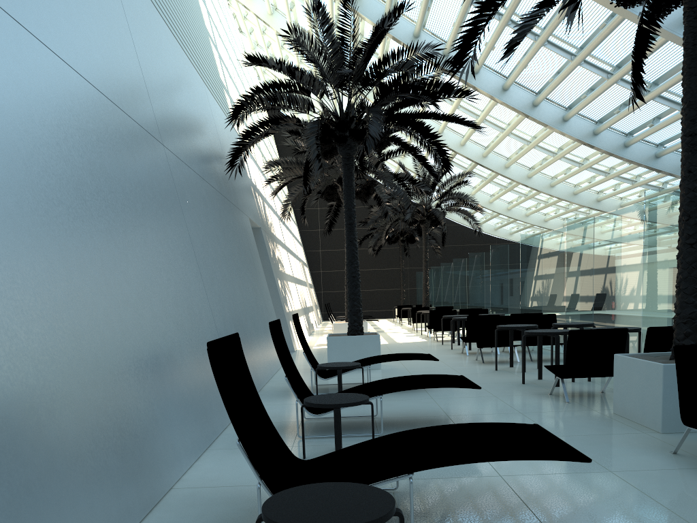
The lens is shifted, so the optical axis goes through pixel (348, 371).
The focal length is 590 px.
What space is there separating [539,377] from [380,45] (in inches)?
545

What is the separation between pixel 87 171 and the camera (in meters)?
4.38

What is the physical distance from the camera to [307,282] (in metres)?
30.9

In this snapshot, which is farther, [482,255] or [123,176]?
[482,255]

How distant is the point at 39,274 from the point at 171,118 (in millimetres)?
5308

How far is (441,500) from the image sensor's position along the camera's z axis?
3924 millimetres

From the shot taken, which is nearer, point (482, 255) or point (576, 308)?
point (576, 308)

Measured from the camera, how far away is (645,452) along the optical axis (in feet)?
16.0

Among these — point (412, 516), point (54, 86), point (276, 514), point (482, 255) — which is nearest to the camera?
point (276, 514)

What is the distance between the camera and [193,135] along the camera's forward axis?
9.07 meters

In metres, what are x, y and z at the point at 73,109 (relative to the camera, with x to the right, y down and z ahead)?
(-2.05, -1.95, 4.42)

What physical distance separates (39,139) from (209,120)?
8.04 metres

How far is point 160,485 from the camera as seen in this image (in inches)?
166

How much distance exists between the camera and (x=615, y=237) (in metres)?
9.98

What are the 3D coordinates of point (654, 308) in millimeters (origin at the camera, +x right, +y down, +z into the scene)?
(4213, -869, 8171)

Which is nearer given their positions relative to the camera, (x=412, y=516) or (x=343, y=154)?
(x=412, y=516)

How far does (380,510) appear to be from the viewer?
2359 millimetres

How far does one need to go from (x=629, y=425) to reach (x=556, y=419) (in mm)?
703

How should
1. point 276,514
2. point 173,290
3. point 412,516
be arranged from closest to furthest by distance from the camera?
point 276,514 → point 412,516 → point 173,290

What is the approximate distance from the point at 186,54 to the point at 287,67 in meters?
1.89

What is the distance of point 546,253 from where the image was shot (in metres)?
13.4

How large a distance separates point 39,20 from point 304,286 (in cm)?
2266

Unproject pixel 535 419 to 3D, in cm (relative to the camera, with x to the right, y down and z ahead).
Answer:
(198, 51, 628)
